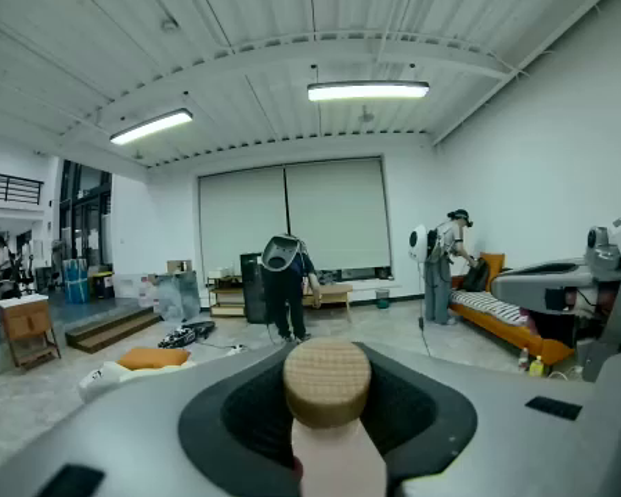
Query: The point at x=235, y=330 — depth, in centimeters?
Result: 285.6 centimeters.
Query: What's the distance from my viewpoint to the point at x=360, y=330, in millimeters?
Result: 2610 millimeters.
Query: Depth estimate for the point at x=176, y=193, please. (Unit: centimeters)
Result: 374.3 centimeters.
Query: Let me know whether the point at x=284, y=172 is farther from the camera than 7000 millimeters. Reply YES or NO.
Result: NO.
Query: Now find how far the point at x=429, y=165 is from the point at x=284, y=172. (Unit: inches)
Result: 107.5 inches.
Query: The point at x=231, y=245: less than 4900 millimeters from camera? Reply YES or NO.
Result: YES.
